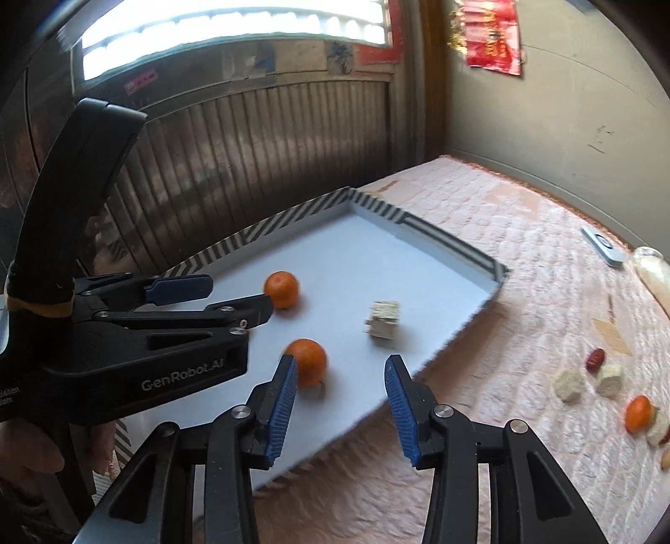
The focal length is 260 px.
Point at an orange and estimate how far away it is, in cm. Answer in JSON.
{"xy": [310, 357], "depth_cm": 15.5}
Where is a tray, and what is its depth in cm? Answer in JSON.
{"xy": [354, 250], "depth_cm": 27.3}
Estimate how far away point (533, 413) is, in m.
0.134
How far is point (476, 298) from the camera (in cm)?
21.1
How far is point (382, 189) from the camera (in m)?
0.389
